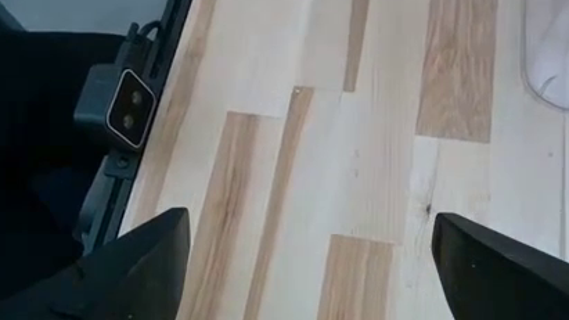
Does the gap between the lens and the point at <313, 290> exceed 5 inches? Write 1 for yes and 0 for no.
1
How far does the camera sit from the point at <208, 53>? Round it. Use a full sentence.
The depth of the point at <208, 53> is 14 inches.
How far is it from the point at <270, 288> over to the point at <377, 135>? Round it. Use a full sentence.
In the real scene, the point at <270, 288> and the point at <377, 135> are separated by 5 inches, point to point.
